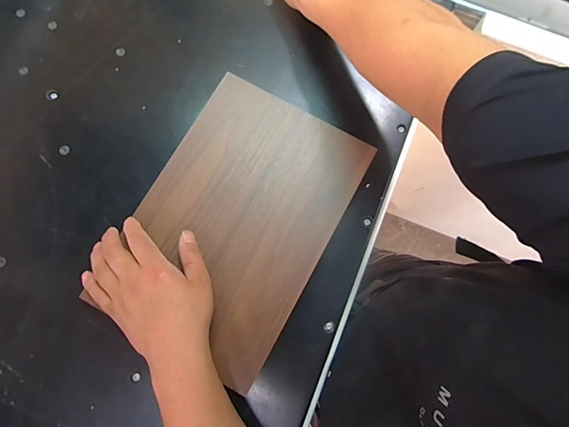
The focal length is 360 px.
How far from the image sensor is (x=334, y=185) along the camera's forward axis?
15.87 inches

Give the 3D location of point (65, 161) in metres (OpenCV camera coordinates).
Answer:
(-0.259, -0.061, 0.419)

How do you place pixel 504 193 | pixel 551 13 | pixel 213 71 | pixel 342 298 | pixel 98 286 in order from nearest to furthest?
pixel 504 193 < pixel 98 286 < pixel 342 298 < pixel 213 71 < pixel 551 13

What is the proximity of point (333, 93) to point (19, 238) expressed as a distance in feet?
1.307

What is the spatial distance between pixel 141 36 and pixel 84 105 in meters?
0.113

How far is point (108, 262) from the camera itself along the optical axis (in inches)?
13.91

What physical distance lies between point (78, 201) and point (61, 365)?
178mm

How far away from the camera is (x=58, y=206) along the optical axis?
40.6 centimetres

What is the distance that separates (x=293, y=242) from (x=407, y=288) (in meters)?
0.124

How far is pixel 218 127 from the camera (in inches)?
16.24

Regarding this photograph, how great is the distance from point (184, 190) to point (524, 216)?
12.42 inches

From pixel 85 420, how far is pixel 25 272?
0.170 metres

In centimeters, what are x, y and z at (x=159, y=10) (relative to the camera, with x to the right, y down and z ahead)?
(-16.1, -26.2, 45.9)

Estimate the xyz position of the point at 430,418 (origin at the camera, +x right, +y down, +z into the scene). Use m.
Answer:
(0.091, 0.128, 0.222)

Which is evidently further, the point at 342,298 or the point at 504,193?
the point at 342,298

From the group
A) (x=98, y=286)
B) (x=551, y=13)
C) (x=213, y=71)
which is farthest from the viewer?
(x=551, y=13)

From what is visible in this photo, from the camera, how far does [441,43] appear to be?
249 millimetres

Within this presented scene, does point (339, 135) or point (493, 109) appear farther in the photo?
point (339, 135)

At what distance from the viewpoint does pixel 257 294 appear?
1.233 ft

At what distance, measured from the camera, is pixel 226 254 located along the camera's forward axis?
1.257ft

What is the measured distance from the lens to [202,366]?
31.8 cm

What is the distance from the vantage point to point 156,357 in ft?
1.047

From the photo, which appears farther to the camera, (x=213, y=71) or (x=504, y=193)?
(x=213, y=71)
